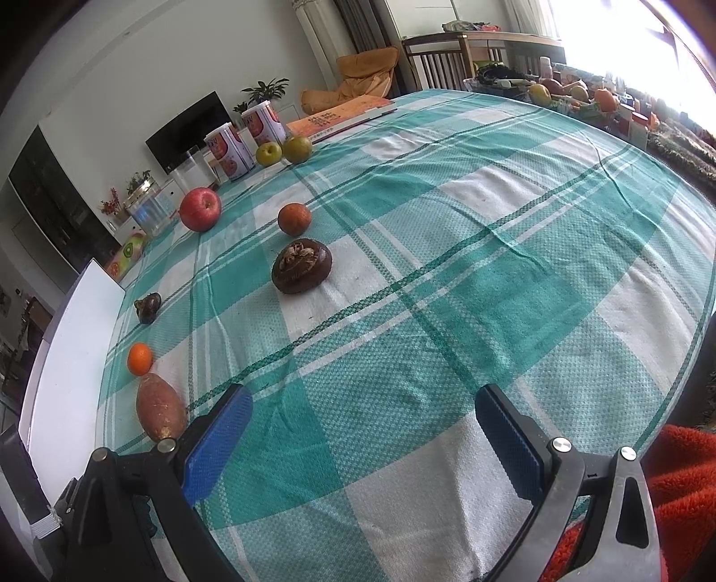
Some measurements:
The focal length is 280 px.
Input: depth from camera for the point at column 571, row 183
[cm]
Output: 19.0
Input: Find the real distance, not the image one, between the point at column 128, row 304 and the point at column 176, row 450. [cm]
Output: 44.3
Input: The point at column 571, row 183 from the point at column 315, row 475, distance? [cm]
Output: 31.6
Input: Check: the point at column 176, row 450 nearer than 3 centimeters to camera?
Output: Nope
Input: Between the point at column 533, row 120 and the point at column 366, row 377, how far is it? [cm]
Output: 44.4
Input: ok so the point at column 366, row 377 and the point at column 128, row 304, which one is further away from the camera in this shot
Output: point at column 128, row 304
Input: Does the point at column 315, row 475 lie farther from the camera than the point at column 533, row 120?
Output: Nope
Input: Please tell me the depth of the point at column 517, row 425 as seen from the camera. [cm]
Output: 7.5
